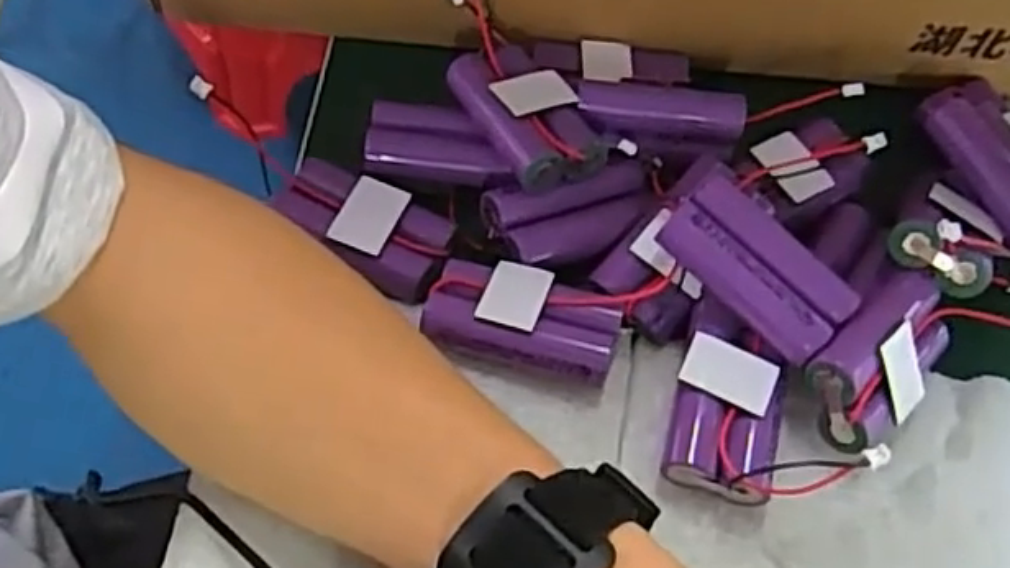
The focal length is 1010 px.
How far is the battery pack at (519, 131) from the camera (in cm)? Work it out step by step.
Opposite edges: (477, 52), (574, 180)
Real span ≈ 6.1 cm
Span in the image = √((574 − 477)² + (180 − 52)²) = 161 px
Depth = focal length × real span ÷ span in the image = 1010 × 6.1 ÷ 161 = 38.3 cm
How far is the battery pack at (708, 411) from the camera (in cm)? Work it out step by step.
Opposite edges: (720, 302), (682, 486)
Real span ≈ 6.3 cm
Span in the image = √((720 − 682)² + (486 − 302)²) = 188 px
Depth = focal length × real span ÷ span in the image = 1010 × 6.3 ÷ 188 = 33.8 cm
